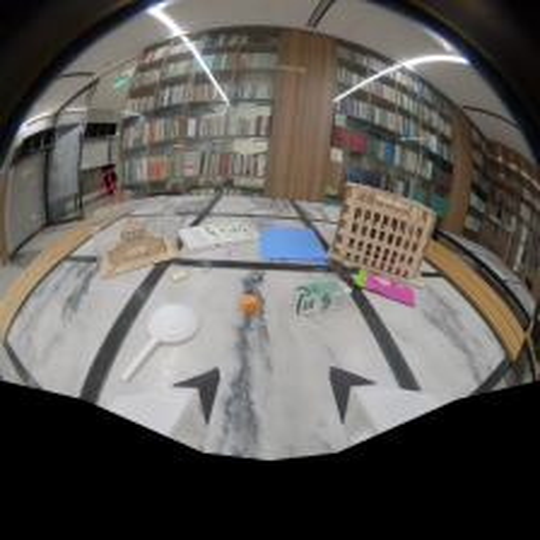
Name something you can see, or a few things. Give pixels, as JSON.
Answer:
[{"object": "marble counter", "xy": [73, 326]}]

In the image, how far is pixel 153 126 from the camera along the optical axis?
5.719ft

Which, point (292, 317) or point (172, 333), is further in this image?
point (292, 317)

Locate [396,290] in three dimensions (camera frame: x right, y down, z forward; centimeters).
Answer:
(39.5, 6.0, 57.3)

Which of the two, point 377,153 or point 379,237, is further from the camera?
point 377,153

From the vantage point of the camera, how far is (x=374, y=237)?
65.5cm

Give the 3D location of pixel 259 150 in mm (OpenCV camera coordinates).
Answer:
(-132, -1454, 2237)

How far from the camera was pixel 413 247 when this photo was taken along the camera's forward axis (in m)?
0.611

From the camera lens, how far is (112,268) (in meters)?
0.544

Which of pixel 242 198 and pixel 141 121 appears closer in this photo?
pixel 242 198

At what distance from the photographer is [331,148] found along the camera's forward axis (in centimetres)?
205.2

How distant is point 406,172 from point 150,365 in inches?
125.43

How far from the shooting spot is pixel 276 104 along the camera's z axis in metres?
1.773

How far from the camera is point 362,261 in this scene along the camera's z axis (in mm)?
706

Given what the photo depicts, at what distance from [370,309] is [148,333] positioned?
0.523 metres

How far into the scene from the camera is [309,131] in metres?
1.939

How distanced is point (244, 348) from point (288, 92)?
2.529 meters

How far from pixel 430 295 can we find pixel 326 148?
208.8 centimetres
